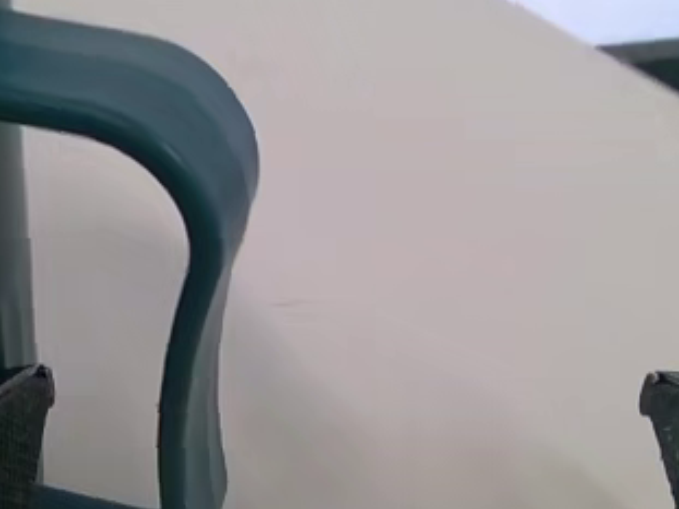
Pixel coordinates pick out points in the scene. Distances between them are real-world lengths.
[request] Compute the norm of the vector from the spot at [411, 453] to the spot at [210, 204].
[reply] 8.8 cm
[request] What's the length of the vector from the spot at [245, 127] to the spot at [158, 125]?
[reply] 1.7 cm
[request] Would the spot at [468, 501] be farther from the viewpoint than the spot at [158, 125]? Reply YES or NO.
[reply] YES
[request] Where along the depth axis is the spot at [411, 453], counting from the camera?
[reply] 15.2 cm
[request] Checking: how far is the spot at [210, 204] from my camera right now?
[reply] 7.7 cm
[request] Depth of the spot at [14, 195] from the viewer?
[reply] 9.1 cm
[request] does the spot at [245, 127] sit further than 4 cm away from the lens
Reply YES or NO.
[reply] YES
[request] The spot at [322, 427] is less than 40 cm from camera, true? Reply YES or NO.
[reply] YES
